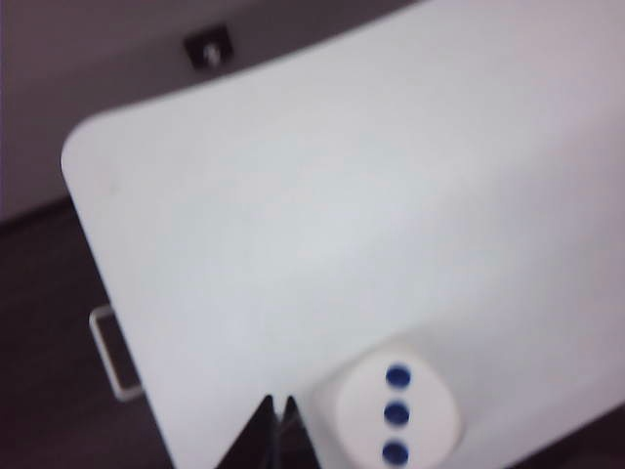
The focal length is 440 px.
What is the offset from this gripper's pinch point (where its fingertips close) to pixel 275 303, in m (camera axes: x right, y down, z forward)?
(-0.030, 0.022, 0.296)

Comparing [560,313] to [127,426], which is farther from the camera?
[127,426]

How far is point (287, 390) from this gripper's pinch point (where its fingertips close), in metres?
0.29

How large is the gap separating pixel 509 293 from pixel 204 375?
270 millimetres

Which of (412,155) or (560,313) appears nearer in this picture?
(560,313)

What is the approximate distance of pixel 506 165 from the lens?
0.43 m

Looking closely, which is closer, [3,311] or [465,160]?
[465,160]

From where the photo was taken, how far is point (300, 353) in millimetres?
376

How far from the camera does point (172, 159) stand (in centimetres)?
43.8

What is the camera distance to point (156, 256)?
0.41 meters

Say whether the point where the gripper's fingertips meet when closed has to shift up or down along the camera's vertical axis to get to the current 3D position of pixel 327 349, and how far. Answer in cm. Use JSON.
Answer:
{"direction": "down", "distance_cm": 5.9}

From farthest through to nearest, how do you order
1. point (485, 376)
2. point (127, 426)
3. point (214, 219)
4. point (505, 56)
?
point (127, 426) → point (505, 56) → point (214, 219) → point (485, 376)

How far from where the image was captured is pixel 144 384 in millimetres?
374

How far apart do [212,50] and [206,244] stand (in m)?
0.58

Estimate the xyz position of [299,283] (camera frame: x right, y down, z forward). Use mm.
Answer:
(-19, 43, 396)

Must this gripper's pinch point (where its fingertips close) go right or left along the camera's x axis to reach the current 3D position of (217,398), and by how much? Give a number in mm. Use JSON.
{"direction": "left", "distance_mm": 76}

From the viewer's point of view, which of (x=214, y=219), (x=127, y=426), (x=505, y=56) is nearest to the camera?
(x=214, y=219)

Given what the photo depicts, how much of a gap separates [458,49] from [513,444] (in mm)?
380

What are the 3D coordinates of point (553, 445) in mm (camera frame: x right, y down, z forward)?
(188, 169, 360)

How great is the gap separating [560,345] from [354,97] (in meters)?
0.30

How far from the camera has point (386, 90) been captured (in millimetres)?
458

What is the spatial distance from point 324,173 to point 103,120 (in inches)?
9.19

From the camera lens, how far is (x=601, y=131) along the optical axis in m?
0.43

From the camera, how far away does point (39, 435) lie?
1.05m

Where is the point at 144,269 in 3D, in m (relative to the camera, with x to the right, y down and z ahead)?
(-0.160, 0.030, 0.402)

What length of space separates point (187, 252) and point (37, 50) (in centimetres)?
54.0

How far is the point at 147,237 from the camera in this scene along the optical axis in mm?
412
